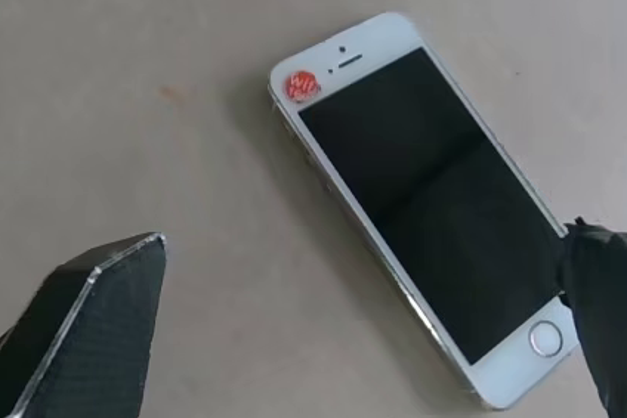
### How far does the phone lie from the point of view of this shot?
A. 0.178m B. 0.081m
A. 0.178m

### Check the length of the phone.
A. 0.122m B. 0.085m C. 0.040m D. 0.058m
A. 0.122m

